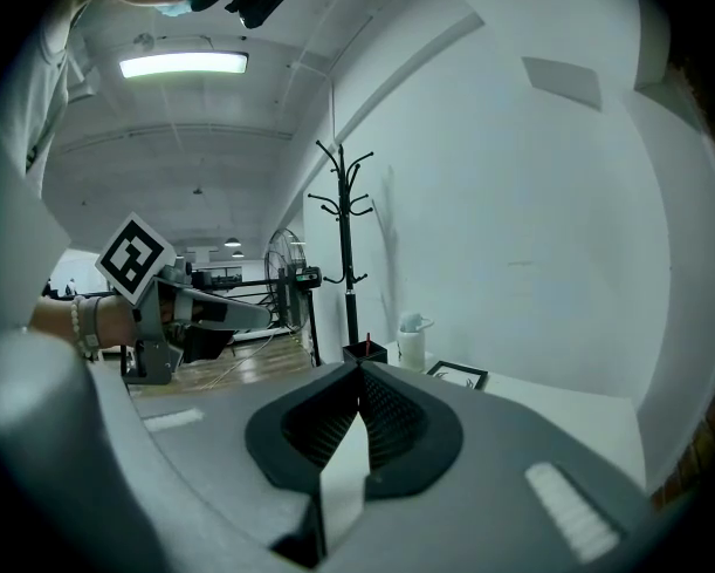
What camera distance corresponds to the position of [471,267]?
21.65 inches

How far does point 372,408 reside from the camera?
81mm

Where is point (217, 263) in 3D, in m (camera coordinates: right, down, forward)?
(-4.191, -0.637, 4.430)

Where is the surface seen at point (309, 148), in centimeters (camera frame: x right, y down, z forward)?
(-57.9, -162.4, 169.7)

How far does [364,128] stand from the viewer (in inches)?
36.97

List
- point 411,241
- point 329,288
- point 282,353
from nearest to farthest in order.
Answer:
point 411,241
point 329,288
point 282,353

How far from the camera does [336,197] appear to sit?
1.366 metres

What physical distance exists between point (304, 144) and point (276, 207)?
1.950 metres

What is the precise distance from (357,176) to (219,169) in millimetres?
4078

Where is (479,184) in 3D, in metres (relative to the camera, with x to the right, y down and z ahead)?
(0.420, -0.345, 0.474)

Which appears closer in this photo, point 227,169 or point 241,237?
point 227,169

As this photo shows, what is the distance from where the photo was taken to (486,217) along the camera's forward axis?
18.87 inches

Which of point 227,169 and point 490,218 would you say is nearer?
point 490,218

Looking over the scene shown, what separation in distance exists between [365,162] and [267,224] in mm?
4381

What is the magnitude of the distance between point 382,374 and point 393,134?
1.106 m

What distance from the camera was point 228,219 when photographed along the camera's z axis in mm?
4170

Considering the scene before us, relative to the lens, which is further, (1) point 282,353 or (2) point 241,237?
(2) point 241,237

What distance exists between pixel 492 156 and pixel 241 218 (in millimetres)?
5631

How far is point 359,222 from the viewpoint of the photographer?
1079mm

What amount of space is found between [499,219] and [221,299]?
2.278ft

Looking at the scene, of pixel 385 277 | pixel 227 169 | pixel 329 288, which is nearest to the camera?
pixel 385 277

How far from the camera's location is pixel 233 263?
15.114 ft

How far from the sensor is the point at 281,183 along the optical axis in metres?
2.991
